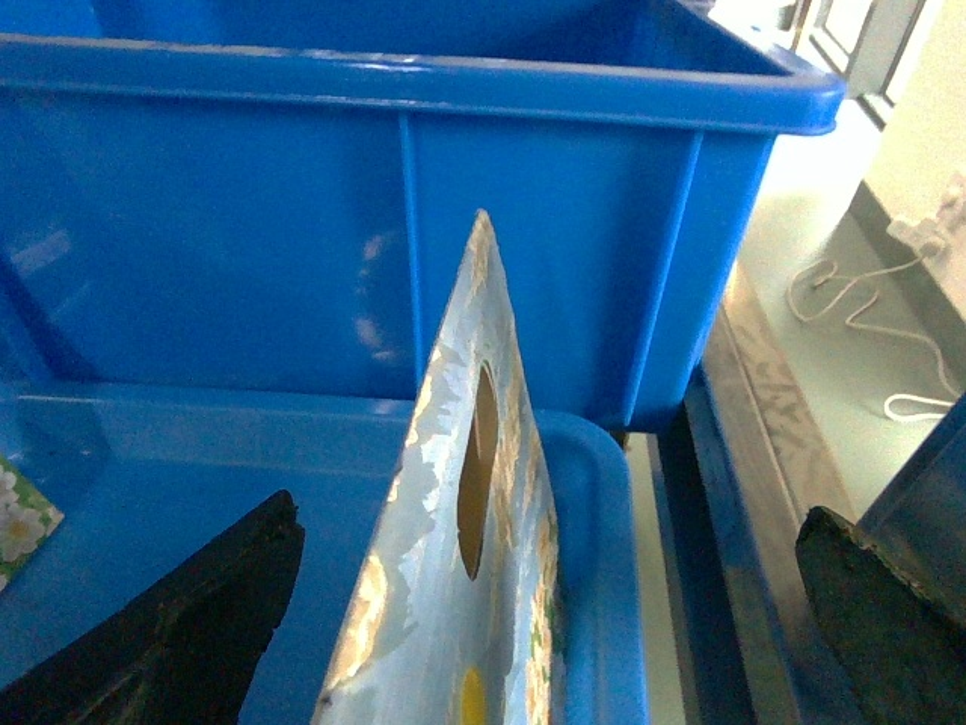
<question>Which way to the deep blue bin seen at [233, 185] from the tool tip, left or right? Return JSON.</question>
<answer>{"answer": "left"}</answer>
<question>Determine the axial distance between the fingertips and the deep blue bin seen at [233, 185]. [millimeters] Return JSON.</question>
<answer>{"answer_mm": 143}</answer>
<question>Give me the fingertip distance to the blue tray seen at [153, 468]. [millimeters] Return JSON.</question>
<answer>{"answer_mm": 254}</answer>
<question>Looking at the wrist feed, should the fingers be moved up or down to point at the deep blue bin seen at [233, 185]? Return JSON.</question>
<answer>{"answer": "up"}</answer>
